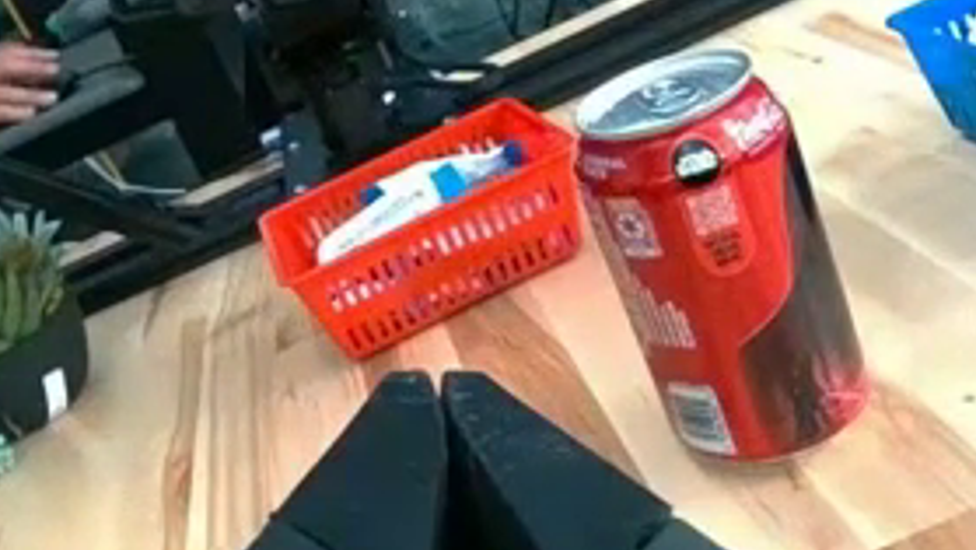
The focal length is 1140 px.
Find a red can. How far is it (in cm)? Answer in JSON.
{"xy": [687, 159], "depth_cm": 31.8}
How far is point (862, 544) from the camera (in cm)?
31.9
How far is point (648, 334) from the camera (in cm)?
35.9
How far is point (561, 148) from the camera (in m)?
0.53
